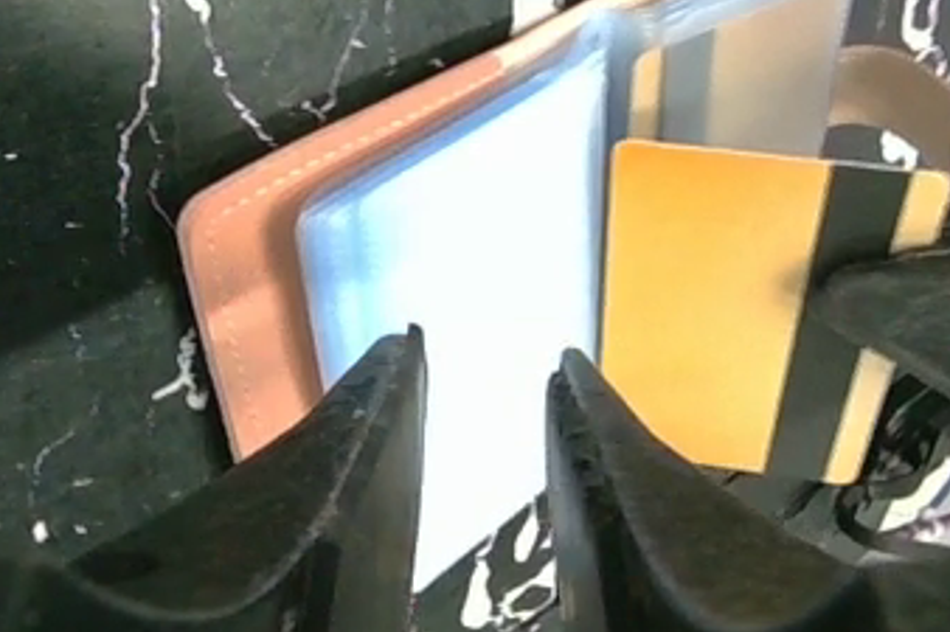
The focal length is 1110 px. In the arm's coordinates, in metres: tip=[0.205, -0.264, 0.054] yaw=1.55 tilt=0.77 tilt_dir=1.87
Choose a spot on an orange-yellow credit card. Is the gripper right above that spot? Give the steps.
Orange-yellow credit card: pixel (723, 237)
Where the gripper would land: (357, 266)
Gap right in the picture ~ 0.059 m
Gap up in the picture ~ -0.011 m (measured in the arm's xy plane; from this camera angle, the point appears above the landing spot)
Picture right, in the arm's axes = (cos(yaw), sin(yaw)) = (cos(1.55), sin(1.55)) = (0.021, 1.000)
Picture up, in the arm's axes = (-sin(yaw), cos(yaw)) = (-1.000, 0.021)
Move = gap right * picture right + gap up * picture up = 0.059 * (0.021, 1.000) + (-0.011) * (-1.000, 0.021) = (0.012, 0.059) m
Target = tip + move = (0.205, -0.264) + (0.012, 0.059) = (0.217, -0.205) m
Length of the move = sqrt(0.012**2 + 0.059**2) = 0.060 m
Lined up (within 0.02 m)? 0.060 >= 0.02, so no
